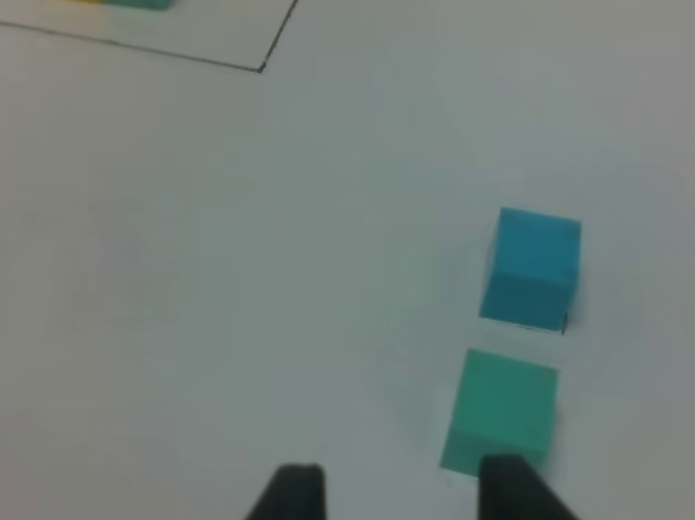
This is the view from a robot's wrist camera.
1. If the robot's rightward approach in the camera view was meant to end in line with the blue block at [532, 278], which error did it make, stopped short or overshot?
stopped short
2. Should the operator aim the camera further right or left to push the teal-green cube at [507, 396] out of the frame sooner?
left
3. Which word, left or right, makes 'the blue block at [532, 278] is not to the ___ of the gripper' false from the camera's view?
right
